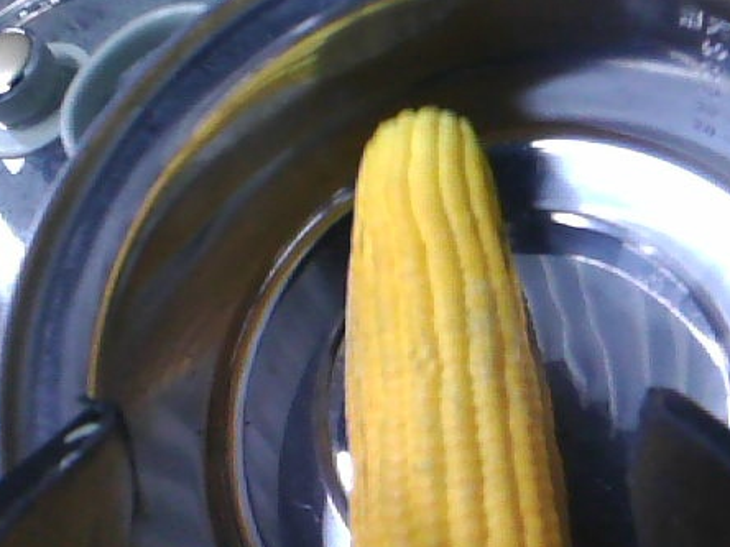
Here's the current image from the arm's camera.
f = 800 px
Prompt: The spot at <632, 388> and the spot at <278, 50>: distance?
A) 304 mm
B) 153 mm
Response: B)

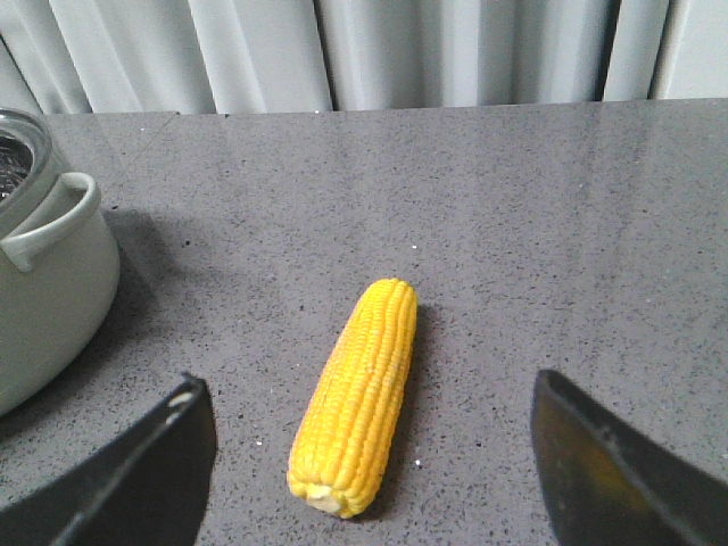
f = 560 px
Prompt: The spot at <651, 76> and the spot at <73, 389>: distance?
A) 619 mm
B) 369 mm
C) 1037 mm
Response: A)

